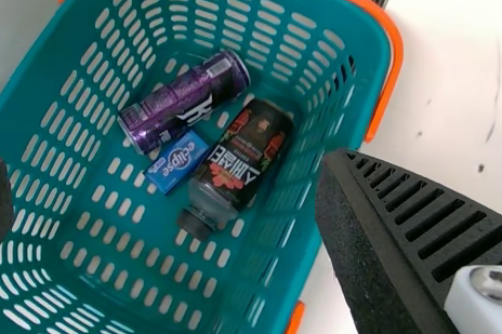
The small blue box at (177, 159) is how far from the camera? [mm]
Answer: The camera is 480 millimetres from the small blue box at (177, 159).
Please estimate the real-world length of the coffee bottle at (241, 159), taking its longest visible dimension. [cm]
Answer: around 15.9 centimetres
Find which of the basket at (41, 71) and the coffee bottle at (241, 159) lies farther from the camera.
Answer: My answer is the coffee bottle.
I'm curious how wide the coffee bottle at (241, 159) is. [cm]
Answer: My estimate is 6.1 centimetres.
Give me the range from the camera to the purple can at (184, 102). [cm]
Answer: Looks like 46.5 centimetres.
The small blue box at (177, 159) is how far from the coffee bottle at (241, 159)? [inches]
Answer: Around 3.2 inches, point to point.
